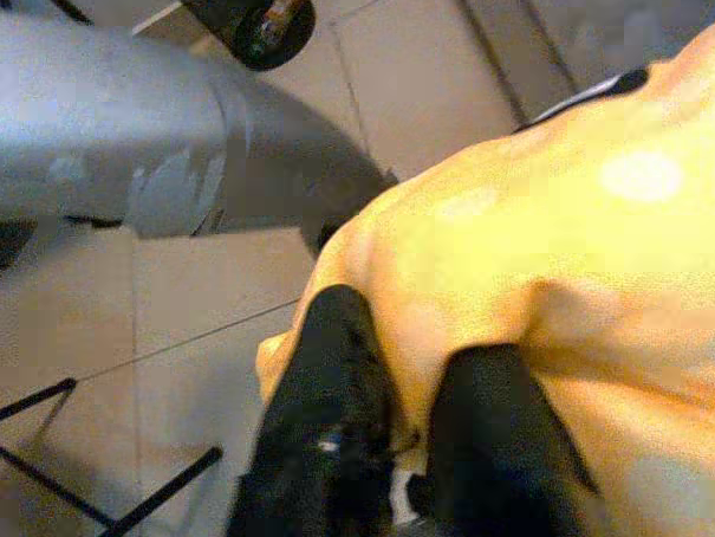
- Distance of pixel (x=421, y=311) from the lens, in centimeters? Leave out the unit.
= 6.9
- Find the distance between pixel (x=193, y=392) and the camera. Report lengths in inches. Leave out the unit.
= 33.9
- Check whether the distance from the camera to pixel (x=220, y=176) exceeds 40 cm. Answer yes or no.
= No.
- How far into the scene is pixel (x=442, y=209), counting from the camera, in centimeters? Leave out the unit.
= 7.7
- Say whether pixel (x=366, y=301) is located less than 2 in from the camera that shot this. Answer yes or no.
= No.
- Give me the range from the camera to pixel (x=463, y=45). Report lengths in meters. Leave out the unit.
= 0.837
